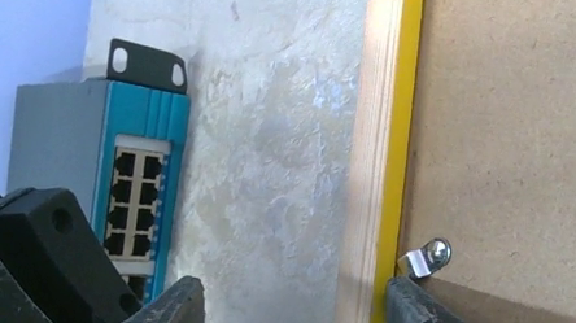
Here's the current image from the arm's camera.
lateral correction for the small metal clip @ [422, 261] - 3.3cm to the right
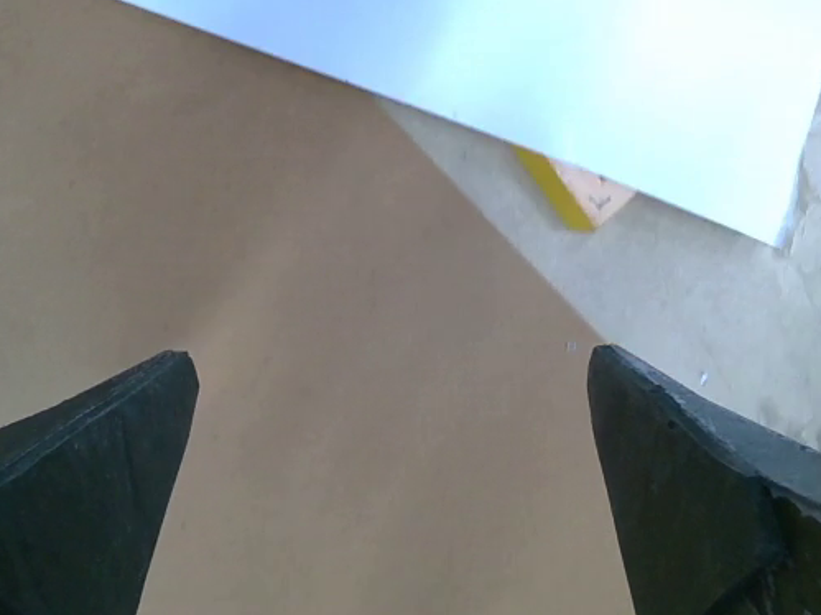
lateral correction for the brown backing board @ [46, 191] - 11.5cm to the left
